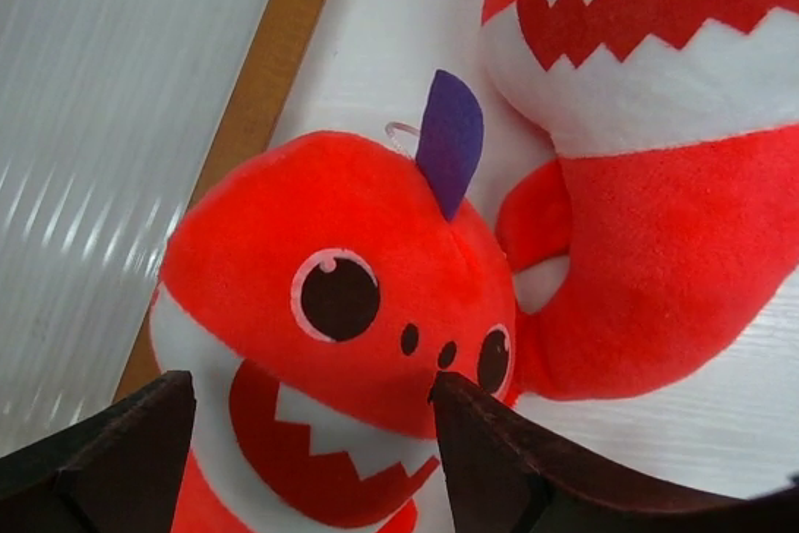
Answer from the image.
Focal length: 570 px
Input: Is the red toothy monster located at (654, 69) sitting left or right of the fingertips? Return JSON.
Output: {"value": "right"}
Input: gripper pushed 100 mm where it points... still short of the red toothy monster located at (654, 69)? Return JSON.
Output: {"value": false}
